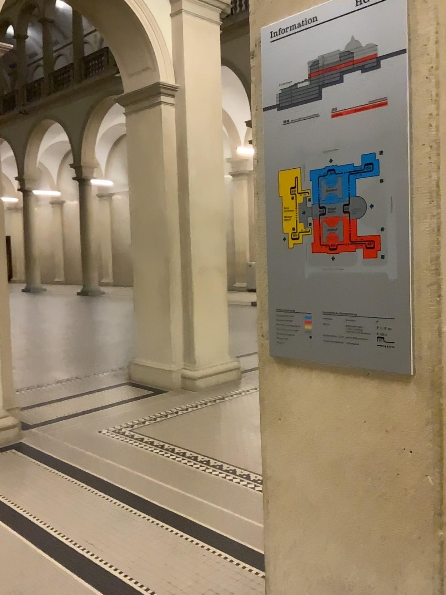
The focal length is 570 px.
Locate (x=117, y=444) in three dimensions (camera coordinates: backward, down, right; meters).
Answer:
(-4.34, 1.11, -0.80)

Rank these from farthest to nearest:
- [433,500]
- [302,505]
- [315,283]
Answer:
[302,505] > [315,283] > [433,500]

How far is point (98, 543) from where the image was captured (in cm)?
294

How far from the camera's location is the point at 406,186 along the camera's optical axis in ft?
4.22

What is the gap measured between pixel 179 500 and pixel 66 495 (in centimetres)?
71

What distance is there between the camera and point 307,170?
1468mm

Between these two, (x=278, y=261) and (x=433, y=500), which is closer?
(x=433, y=500)

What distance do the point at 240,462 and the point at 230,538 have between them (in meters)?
1.01

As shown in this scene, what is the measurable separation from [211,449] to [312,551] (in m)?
2.67

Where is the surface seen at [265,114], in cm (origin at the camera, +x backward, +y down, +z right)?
(-156, -50, 12)

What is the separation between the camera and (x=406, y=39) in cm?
125

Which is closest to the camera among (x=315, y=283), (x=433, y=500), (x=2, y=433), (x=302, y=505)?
(x=433, y=500)

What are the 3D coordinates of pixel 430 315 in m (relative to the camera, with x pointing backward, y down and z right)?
(-1.29, 0.04, 0.47)

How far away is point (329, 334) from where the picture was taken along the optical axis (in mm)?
1468

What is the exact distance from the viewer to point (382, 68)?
1.30 meters

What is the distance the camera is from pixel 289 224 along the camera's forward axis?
5.00 feet

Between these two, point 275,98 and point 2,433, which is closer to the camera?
point 275,98

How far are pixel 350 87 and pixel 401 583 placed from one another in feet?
3.94

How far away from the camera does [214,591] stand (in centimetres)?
248

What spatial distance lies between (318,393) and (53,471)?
114 inches

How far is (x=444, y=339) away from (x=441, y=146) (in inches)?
16.7

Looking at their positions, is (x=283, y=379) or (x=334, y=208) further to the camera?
(x=283, y=379)

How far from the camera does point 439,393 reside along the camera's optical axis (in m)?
1.30
